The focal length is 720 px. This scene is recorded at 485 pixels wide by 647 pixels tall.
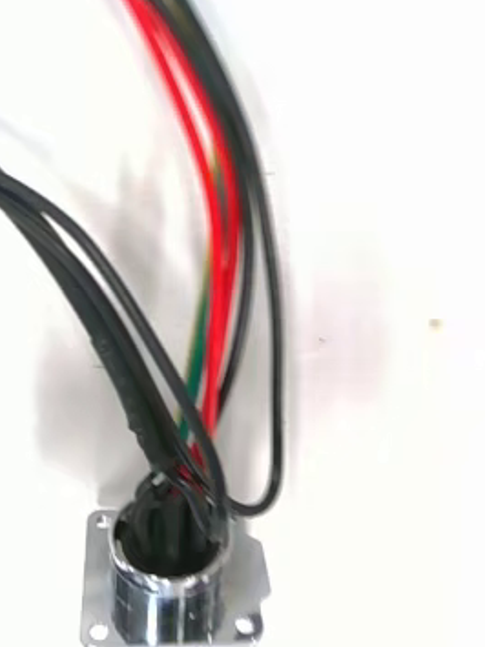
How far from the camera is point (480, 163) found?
13.8 cm

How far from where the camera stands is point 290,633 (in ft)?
0.51

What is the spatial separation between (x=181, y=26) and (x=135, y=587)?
96mm

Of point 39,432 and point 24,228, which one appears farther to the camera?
point 39,432

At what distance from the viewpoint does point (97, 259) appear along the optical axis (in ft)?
0.41

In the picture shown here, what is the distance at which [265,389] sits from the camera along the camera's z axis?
5.66 inches

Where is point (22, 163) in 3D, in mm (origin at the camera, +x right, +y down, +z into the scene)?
(-41, -30, 134)

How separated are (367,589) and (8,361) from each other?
0.09 metres

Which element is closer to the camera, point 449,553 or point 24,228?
point 24,228

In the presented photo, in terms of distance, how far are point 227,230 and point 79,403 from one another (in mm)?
46

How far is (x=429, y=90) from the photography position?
0.14 meters

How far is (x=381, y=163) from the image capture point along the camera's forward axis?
137mm

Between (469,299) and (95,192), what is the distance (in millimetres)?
76

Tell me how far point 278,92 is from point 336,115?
12mm

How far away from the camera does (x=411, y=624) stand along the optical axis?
155 millimetres

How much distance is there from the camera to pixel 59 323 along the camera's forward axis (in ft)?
0.46

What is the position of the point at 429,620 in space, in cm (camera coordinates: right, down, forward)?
(4.1, 6.5, 15.5)

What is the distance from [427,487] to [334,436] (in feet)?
0.07

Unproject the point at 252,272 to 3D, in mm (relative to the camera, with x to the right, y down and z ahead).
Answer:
(2, -10, 137)

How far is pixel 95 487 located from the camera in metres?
0.15

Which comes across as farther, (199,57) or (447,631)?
(447,631)
